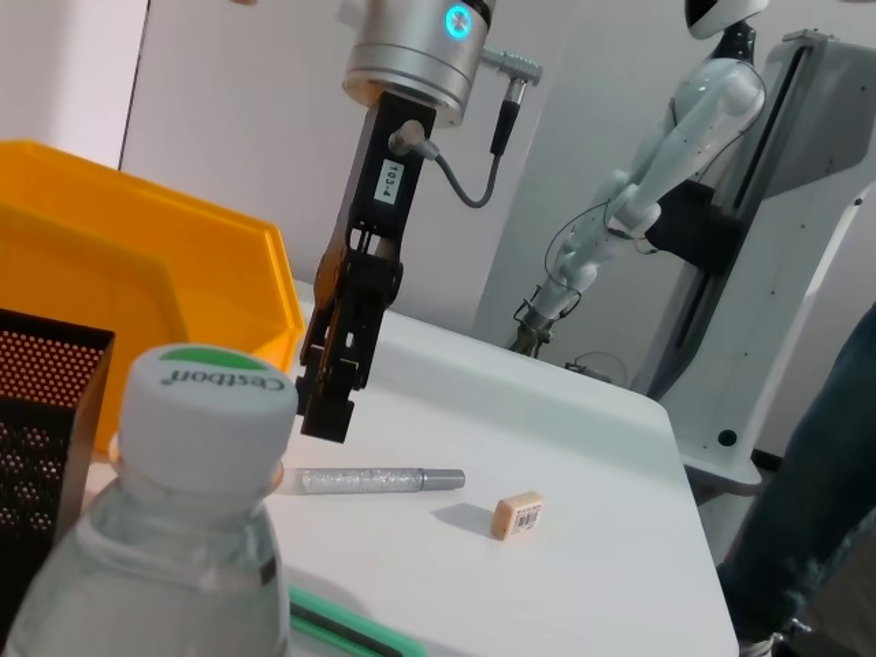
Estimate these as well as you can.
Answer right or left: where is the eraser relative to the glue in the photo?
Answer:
right
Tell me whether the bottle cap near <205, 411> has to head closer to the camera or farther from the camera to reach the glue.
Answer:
farther
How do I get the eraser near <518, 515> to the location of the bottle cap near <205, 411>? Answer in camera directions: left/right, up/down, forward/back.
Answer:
left by 9.1 centimeters, up by 9.2 centimeters, back by 33.6 centimeters
